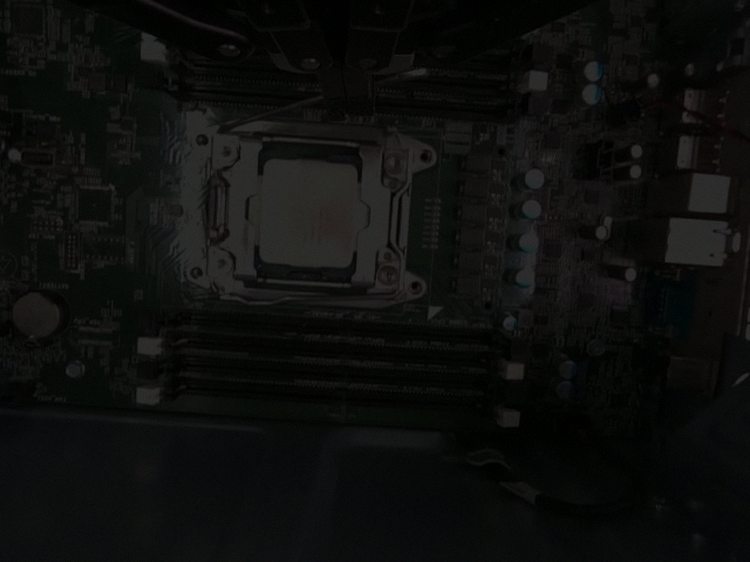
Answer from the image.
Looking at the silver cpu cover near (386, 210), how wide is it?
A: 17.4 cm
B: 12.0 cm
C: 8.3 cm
C

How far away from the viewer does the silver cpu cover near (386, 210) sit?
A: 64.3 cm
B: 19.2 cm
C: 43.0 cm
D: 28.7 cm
B

